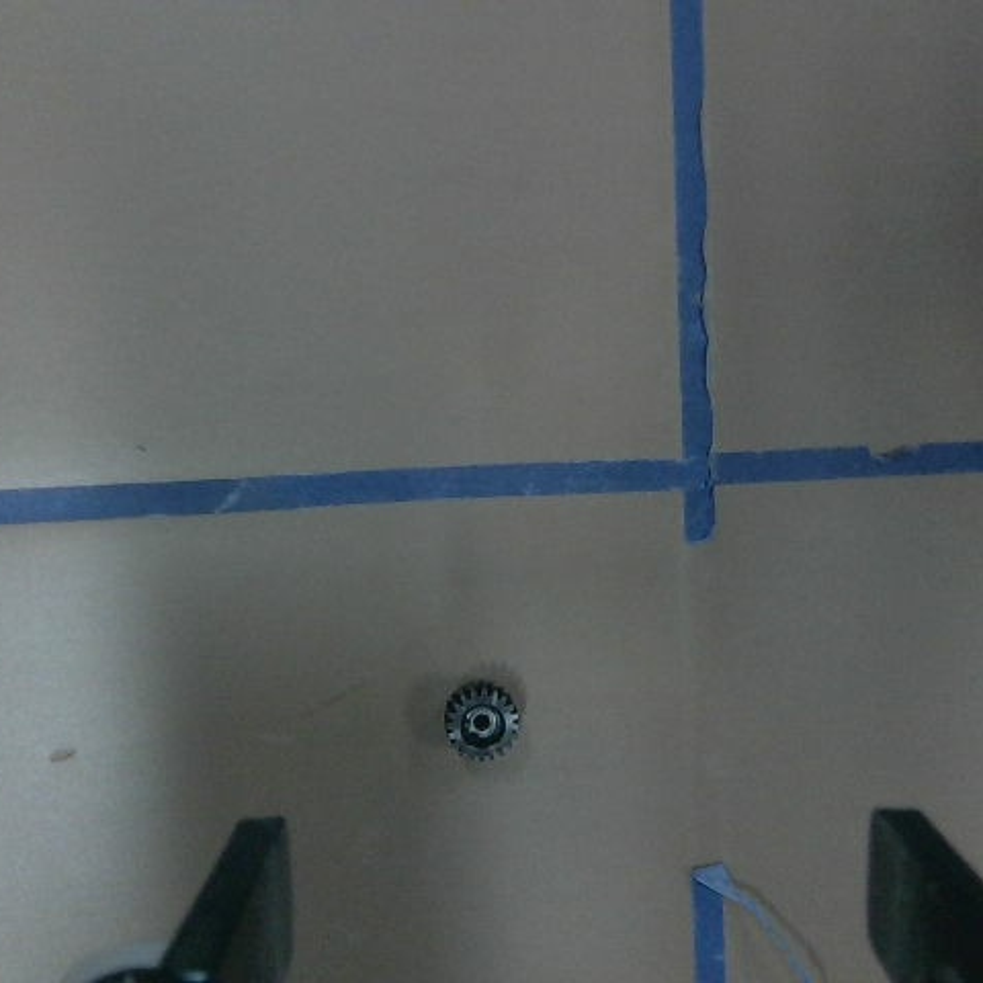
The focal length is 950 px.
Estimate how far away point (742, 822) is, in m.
0.30
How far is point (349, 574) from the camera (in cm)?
28.0
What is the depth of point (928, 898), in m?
0.12
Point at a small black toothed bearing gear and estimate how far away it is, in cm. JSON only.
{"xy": [482, 717], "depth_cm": 28.3}
